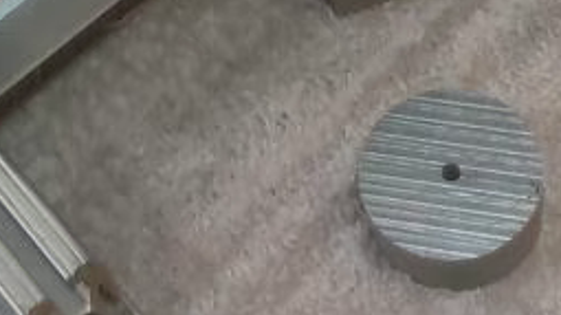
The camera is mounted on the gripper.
[INFO] the round metal disc seen at (452, 161) width across: 4.8 cm
[INFO] distance camera to the round metal disc seen at (452, 161): 35.8 cm
